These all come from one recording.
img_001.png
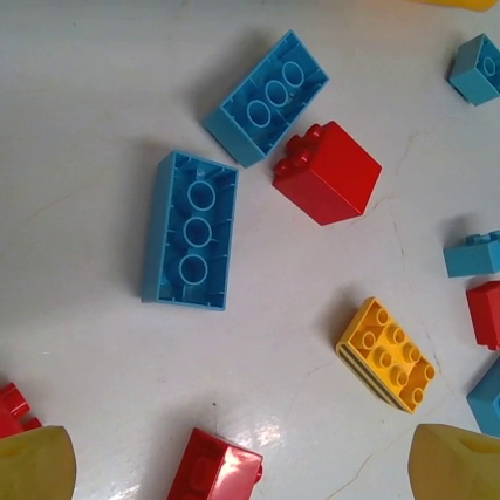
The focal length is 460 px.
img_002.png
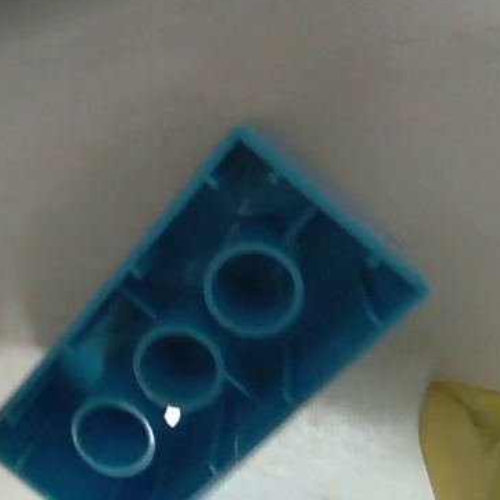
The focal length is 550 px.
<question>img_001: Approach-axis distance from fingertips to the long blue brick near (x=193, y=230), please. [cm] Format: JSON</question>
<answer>{"estimate_cm": 12.1}</answer>
